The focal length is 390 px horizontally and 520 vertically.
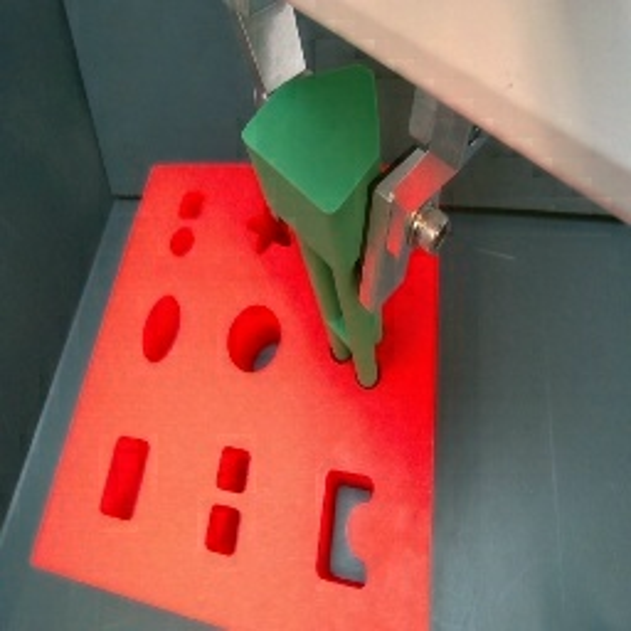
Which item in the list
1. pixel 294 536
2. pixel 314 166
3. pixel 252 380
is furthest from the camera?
pixel 252 380

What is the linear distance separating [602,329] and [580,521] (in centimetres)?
9.9

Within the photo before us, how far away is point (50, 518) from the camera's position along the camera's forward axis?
23.5 centimetres

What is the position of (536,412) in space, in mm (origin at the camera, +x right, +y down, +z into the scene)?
(149, 46, 250)

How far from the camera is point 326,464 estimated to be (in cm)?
21.6

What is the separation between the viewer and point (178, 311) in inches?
11.10

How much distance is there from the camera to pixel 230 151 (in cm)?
34.2

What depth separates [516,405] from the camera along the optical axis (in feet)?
0.833

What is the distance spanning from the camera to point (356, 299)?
0.146 meters

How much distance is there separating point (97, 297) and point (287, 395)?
0.221 meters

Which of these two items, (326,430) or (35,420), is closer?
(326,430)

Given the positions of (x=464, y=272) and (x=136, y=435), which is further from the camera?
(x=464, y=272)

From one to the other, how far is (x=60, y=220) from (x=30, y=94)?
0.078m

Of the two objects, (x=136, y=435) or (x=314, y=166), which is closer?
(x=314, y=166)

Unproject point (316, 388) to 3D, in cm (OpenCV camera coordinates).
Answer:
(0.5, 3.1, 23.1)

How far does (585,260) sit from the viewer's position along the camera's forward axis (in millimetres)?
277

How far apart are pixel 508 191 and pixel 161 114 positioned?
0.298 meters

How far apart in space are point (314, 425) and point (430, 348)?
7.6cm

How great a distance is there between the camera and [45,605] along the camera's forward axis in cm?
26.8

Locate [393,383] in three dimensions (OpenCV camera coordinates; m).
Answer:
(0.049, 0.028, 0.224)

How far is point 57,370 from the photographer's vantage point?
33.2 centimetres

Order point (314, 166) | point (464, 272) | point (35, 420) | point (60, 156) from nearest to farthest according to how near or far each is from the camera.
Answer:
1. point (314, 166)
2. point (464, 272)
3. point (35, 420)
4. point (60, 156)
